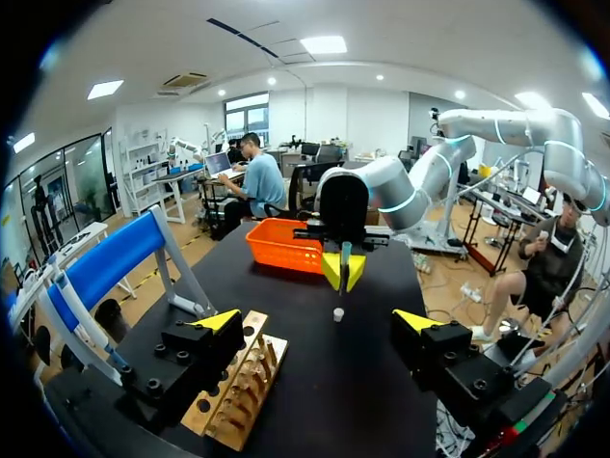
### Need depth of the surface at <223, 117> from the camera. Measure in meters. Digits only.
5.251

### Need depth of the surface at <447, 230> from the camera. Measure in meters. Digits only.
2.016

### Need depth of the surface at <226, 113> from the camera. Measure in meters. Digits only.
5.129

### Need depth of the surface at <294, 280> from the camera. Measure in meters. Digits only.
0.542

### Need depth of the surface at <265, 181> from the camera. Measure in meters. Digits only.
1.674

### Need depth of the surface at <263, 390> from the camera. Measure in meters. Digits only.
0.256

